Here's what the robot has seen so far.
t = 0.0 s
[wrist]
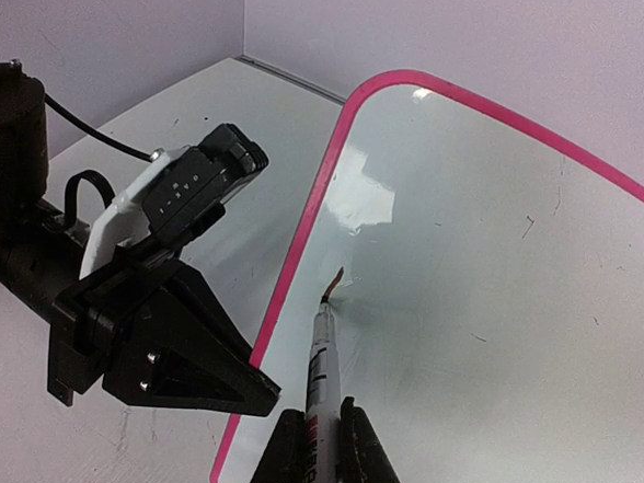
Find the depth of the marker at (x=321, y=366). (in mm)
112 millimetres
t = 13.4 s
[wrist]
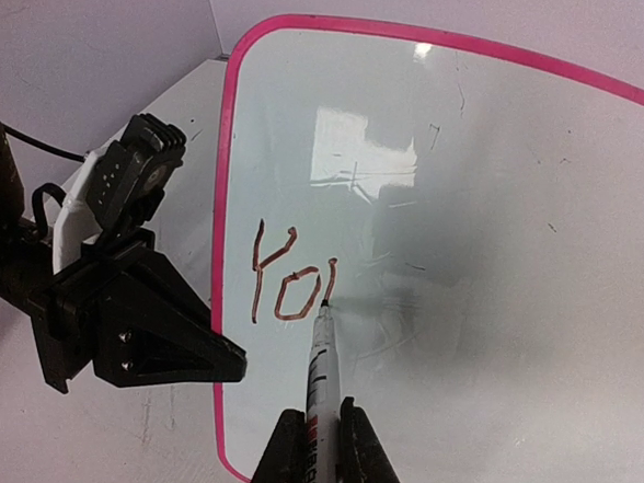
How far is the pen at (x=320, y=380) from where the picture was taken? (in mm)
107 millimetres
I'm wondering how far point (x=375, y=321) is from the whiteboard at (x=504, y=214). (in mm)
68 millimetres
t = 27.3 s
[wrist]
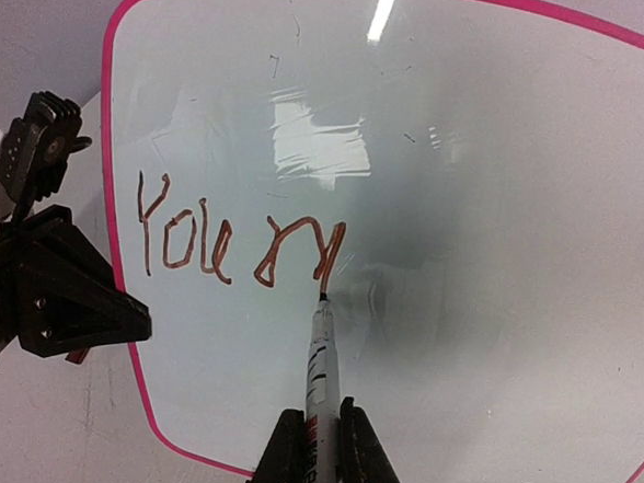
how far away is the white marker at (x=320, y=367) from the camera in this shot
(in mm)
113 millimetres
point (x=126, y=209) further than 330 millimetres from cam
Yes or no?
No
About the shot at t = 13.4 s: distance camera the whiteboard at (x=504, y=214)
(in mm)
125 millimetres
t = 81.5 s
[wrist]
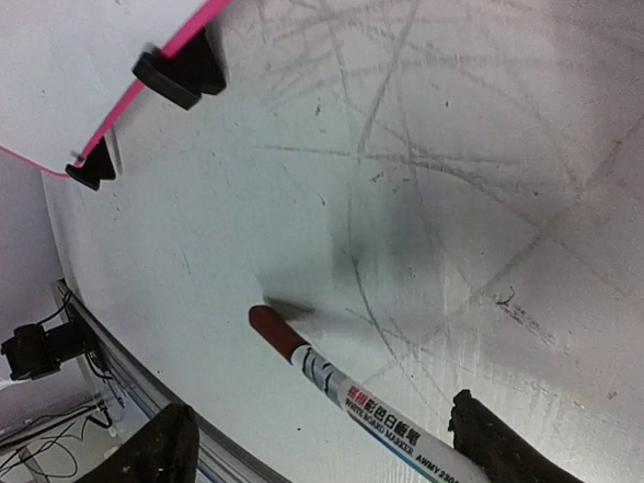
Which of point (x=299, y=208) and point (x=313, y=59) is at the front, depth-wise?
Point (x=313, y=59)
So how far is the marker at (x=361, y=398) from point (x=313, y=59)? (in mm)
110 millimetres
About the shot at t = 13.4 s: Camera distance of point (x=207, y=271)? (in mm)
370 millimetres
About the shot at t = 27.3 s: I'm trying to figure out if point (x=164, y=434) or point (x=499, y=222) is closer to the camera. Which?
Point (x=499, y=222)
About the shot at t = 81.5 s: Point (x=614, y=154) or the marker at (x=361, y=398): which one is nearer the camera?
Point (x=614, y=154)
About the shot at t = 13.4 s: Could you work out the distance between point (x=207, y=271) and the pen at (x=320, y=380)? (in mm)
288 millimetres
